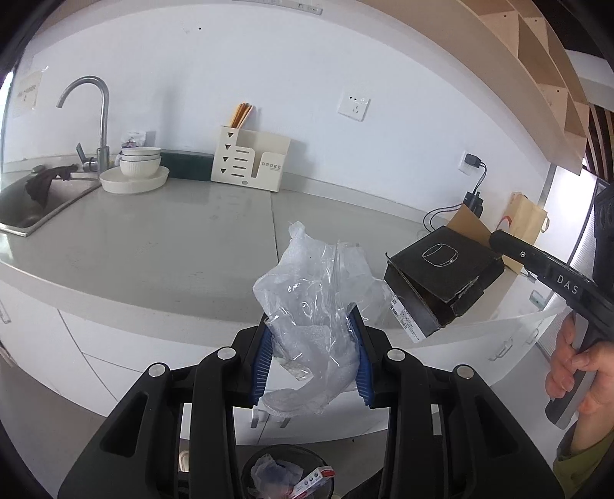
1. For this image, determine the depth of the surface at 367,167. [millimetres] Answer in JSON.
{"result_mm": 655}
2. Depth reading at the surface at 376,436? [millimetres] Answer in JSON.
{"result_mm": 657}
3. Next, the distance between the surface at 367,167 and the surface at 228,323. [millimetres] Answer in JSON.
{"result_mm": 611}
